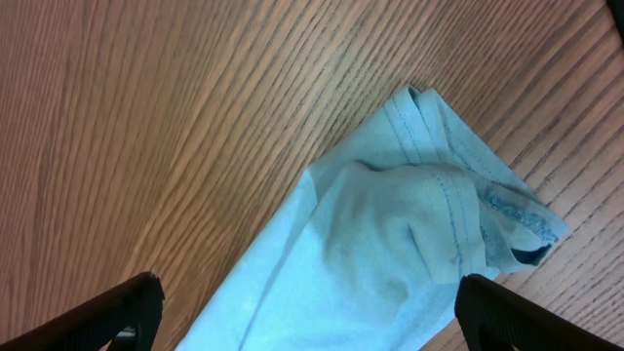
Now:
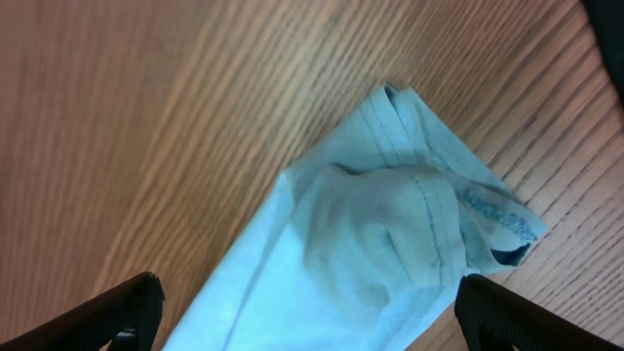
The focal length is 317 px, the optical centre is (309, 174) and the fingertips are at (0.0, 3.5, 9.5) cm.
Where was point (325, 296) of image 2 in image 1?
[345, 290]
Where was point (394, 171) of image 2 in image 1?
[416, 168]
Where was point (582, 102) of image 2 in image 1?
[607, 105]
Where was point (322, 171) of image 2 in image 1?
[345, 167]
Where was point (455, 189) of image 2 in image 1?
[477, 188]
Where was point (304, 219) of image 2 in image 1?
[327, 214]
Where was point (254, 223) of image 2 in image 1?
[278, 218]
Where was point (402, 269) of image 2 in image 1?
[422, 265]
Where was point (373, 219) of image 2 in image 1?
[395, 215]
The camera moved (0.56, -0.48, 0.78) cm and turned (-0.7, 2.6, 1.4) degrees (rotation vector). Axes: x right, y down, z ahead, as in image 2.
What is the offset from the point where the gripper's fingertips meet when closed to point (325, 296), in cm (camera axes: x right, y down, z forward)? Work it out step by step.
Match in image 1: (345, 290)
Lens distortion: small
Without the rotation = (345, 290) rotated by (0.7, -2.6, -1.4) degrees = (333, 284)
Parallax in y = 284 - 296 = -12 px
Pixels from centre = 284 - 174 = 110 px
Depth = (focal length × move down - pixels from centre × move ahead) / parallax = (317 × (-0.48) - 110 × 0.78) / (-12) = (-152.16 - 85.8) / (-12) = -237.96 / (-12) = 19.8 cm
Right of the camera = (x - centre x) × depth / focal length = (325 - 309) × 19.8 / 317 = 1.0 cm
Down from the camera = (y - centre y) × depth / focal length = (296 - 174) × 19.8 / 317 = 7.6 cm
From the fingertips = (right, down, depth) - fingertips = (1.0, 7.6, 19.8) - (0.0, 3.5, 9.5) = (1.0, 4.1, 10.3) cm
Between the fingers? no
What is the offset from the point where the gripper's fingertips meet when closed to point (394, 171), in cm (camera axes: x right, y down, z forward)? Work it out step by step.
Match in image 1: (416, 168)
Lens distortion: small
Without the rotation = (416, 168) rotated by (0.7, -2.6, -1.4) degrees = (400, 162)
Parallax in y = 162 - 171 = -9 px, too small to triangulate
Estimated depth ≈ 15.7 cm
Right of the camera = (x - centre x) × depth / focal length = (394 - 309) × 15.7 / 317 = 4.2 cm
Down from the camera = (y - centre y) × depth / focal length = (171 - 174) × 15.7 / 317 = -0.1 cm
From the fingertips = (right, down, depth) - fingertips = (4.2, -0.1, 15.7) - (0.0, 3.5, 9.5) = (4.2, -3.6, 6.2) cm
Between the fingers? no
